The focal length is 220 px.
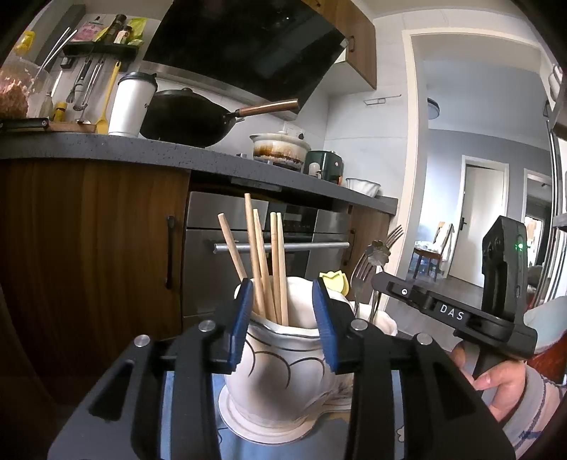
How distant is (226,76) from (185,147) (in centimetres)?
74.0

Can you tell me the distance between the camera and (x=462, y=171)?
2.491m

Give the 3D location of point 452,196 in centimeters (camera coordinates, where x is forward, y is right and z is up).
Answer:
(266.3, 274.6, 57.3)

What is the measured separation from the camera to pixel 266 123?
1109 millimetres

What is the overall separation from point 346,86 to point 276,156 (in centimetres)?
87.5

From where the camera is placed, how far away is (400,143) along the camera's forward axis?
1017 mm

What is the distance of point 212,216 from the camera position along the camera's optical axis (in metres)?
0.450

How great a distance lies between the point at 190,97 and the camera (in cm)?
47.2

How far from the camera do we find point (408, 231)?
1041mm

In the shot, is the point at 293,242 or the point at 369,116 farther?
the point at 369,116

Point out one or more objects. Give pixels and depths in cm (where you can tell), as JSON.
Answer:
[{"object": "oven", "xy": [236, 248]}, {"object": "black wok", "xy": [184, 117], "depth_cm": 50.2}, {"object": "dark counter", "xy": [106, 147], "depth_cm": 25.3}, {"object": "white ceramic jar", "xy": [279, 371], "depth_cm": 11.2}]

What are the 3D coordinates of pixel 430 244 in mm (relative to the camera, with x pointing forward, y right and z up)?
(2764, 2277, -189)

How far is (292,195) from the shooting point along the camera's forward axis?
675 millimetres

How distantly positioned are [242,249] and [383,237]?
2.830 feet

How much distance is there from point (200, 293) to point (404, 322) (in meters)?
1.597

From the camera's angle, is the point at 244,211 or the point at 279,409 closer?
the point at 279,409

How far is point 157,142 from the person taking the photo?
31.3 cm

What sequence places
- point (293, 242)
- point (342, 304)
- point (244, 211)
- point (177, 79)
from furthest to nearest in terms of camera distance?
point (177, 79), point (293, 242), point (244, 211), point (342, 304)
